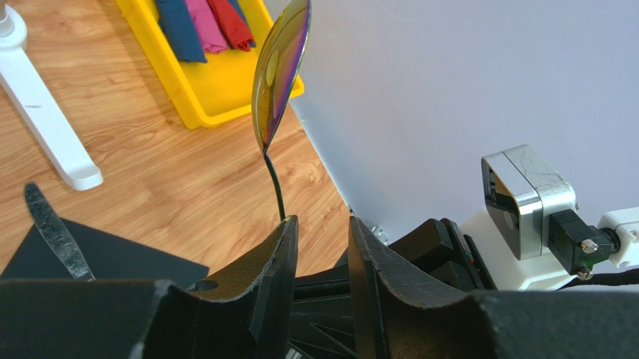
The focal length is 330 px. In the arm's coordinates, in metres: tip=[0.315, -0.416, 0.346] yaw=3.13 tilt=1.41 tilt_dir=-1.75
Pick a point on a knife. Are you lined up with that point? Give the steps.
Knife: pixel (52, 228)
Going straight down, the gripper lands at: (107, 289)
Gap right in the image ≈ -0.068 m
Gap up in the image ≈ 0.052 m
Image right, in the arm's axes = (cos(yaw), sin(yaw)) = (cos(3.13), sin(3.13)) = (-1.000, 0.012)
Image up, in the arm's axes = (-sin(yaw), cos(yaw)) = (-0.012, -1.000)
Move = gap right * image right + gap up * image up = -0.068 * (-1.000, 0.012) + 0.052 * (-0.012, -1.000) = (0.067, -0.053) m
Target = tip + move = (0.315, -0.416) + (0.067, -0.053) = (0.382, -0.469) m
Distance to move = sqrt(0.067^2 + (-0.053)^2) = 0.085 m
Lined up (within 0.02 m)? 0.085 >= 0.02, so no
